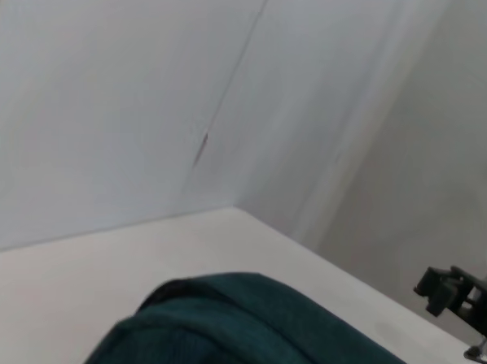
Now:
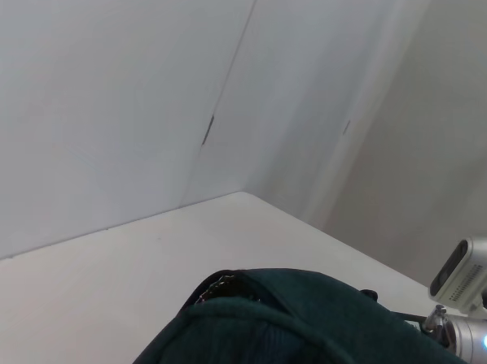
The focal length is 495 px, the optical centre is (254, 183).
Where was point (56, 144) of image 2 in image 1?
[61, 151]
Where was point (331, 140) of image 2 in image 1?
[323, 163]
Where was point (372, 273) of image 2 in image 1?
[350, 289]
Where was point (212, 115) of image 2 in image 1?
[206, 134]
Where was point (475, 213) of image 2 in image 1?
[462, 241]
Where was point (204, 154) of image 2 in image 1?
[196, 169]
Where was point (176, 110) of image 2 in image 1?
[171, 127]
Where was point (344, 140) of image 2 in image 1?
[338, 164]
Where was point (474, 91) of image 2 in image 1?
[465, 124]
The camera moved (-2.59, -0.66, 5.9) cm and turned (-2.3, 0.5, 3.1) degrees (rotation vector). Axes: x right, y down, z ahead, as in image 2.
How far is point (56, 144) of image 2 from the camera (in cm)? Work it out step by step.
Same point in image 1: (61, 151)
Lens distortion: small
Corrected for the turn = (61, 151) rotated by (2.3, -0.5, -3.1) degrees = (53, 142)
Parallax in x = 53 - 56 = -3 px, too small to triangulate
Depth: about 44.1 cm
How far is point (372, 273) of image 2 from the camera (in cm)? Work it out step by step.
Same point in image 1: (350, 289)
Lens distortion: small
Corrected for the turn = (350, 289) rotated by (2.3, -0.5, -3.1) degrees = (350, 263)
Parallax in x = 350 - 372 = -22 px
Pixels from centre = 350 - 254 = 96 px
Depth = (focal length * move right - pixels from centre * move ahead) / parallax = (495 * (-2.59) - 96 * 5.9) / (-22) = (-1282.05 - 566.4) / (-22) = -1848.45 / (-22) = 84.0 cm
